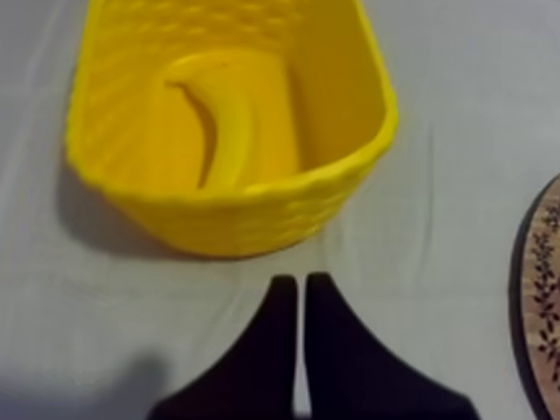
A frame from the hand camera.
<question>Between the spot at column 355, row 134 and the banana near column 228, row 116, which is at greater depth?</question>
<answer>The banana near column 228, row 116.</answer>
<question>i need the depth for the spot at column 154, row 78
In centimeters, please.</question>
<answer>41.4 cm.</answer>
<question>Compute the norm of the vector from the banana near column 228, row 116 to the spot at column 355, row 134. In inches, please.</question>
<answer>4.4 in.</answer>
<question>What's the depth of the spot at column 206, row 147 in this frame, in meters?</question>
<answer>0.395 m.</answer>
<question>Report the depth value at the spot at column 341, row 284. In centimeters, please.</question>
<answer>35.0 cm.</answer>
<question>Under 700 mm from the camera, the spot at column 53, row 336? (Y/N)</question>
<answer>Y.</answer>
